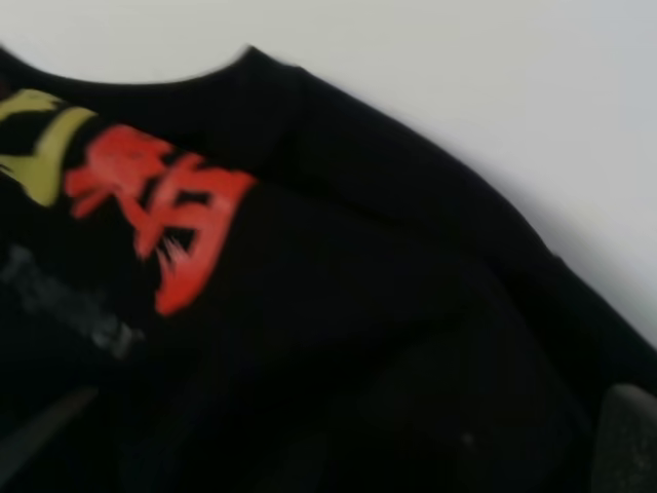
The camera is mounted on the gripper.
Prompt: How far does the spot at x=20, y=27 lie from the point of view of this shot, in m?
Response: About 0.237 metres

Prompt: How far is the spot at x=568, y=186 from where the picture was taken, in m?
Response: About 0.208 metres

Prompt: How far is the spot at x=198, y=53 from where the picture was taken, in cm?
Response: About 22.8 centimetres

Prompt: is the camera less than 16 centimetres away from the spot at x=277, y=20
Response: No

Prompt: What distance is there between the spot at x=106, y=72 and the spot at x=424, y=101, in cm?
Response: About 11.8 centimetres

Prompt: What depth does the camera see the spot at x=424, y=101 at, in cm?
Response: About 21.6 centimetres

